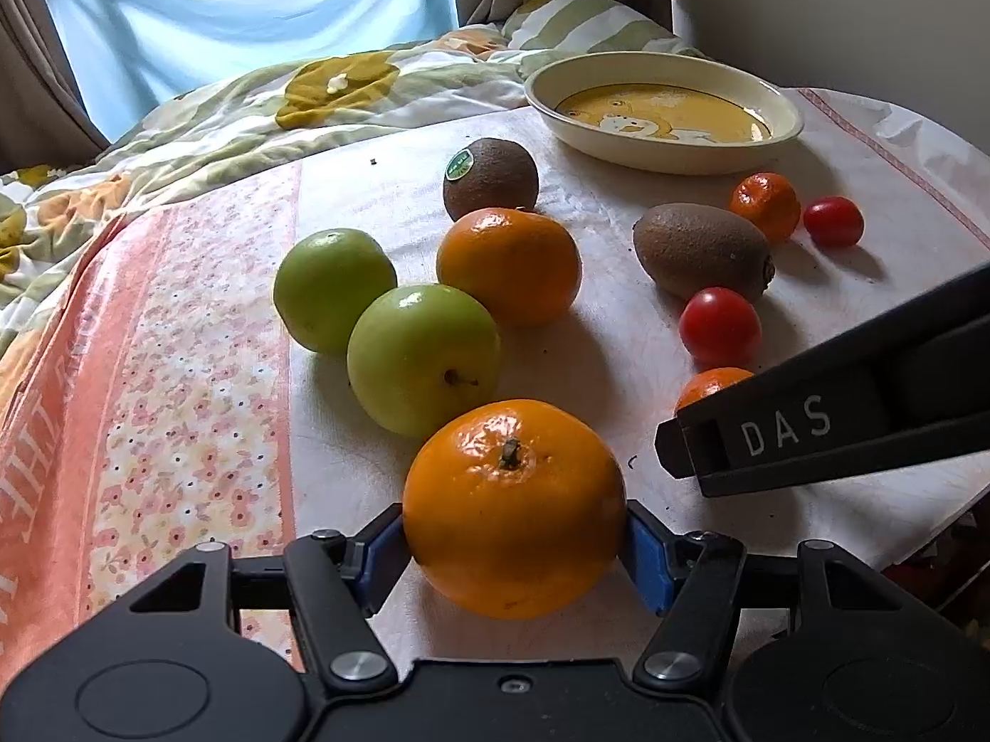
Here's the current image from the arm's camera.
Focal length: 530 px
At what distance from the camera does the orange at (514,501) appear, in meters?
About 0.116 meters.
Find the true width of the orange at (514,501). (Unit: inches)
Looks like 2.1 inches.
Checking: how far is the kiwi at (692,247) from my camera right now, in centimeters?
The kiwi at (692,247) sits about 20.7 centimeters away.
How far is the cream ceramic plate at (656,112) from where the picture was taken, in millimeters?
About 348 millimeters from the camera.
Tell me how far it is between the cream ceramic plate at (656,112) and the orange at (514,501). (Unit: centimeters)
They're about 34.6 centimeters apart.
